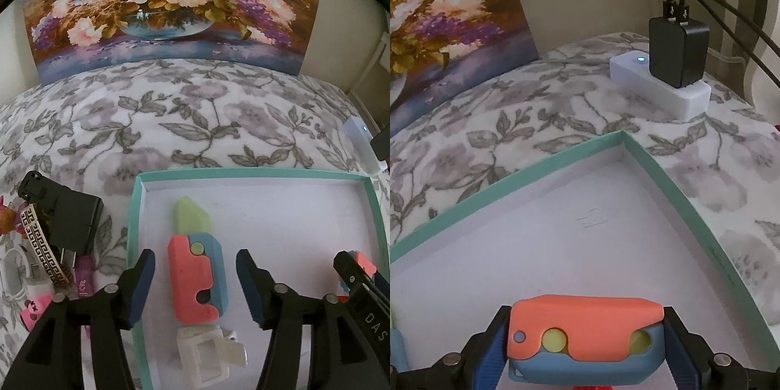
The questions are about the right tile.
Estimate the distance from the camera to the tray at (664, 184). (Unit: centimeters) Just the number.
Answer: 15.1
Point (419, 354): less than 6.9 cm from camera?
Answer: nope
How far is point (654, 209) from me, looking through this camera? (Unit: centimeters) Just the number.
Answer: 16.4
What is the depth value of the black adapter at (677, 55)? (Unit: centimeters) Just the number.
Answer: 18.1
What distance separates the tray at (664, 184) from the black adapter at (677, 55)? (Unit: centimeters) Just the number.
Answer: 12.3
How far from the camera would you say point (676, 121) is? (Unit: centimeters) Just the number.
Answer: 22.1
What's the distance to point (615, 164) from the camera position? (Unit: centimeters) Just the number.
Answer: 18.8
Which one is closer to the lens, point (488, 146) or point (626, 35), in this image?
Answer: point (488, 146)
